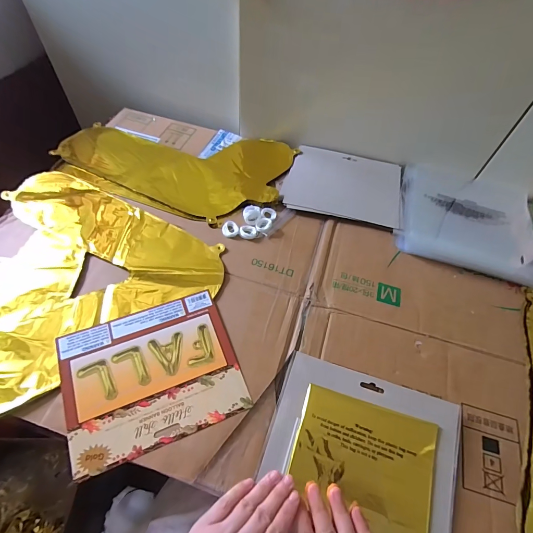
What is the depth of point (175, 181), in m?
0.571
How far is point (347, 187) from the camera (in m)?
0.558
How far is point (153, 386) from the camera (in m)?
0.368
